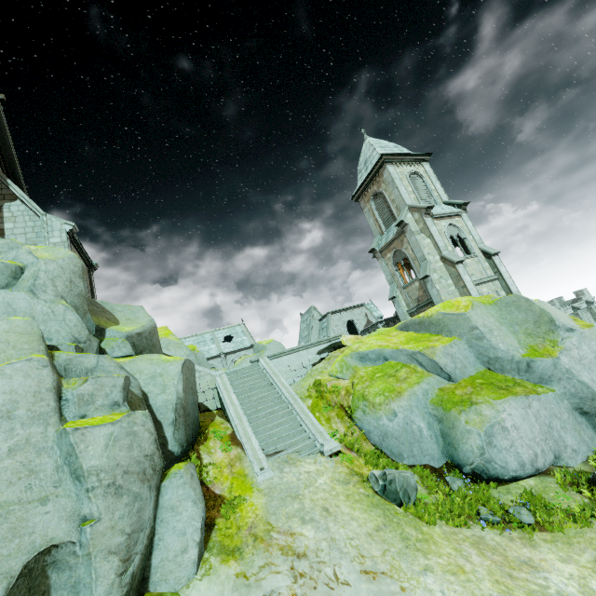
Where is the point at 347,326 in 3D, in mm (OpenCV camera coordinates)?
(8119, 4629, 48562)

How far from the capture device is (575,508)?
29.1ft

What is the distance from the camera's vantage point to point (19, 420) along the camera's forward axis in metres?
6.01

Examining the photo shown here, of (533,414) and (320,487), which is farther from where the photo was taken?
(533,414)

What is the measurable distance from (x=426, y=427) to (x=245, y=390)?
8233 millimetres

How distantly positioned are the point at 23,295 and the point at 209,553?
366 inches

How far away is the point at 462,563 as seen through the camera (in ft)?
24.0

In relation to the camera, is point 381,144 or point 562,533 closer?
point 562,533

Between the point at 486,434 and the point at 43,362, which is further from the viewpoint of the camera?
the point at 486,434

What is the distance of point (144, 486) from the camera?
6.93 m

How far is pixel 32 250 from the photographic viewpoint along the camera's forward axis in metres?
10.4

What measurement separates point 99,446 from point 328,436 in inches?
306

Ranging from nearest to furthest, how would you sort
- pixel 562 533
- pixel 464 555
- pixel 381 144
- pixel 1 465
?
pixel 1 465, pixel 464 555, pixel 562 533, pixel 381 144

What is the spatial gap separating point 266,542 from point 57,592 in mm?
4347

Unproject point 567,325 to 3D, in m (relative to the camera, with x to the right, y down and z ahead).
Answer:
(11.49, 1.17, 12.70)

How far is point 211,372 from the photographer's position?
15867mm

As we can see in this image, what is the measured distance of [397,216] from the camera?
83.5 ft

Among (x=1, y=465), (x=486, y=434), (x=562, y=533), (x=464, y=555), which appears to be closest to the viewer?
(x=1, y=465)

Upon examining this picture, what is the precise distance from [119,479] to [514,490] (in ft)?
40.6

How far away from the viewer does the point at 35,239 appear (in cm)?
1501

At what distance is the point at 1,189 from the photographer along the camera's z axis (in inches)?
607

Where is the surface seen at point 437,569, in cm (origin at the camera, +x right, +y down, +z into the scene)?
(331, 646, 709)

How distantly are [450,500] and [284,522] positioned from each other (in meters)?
5.56
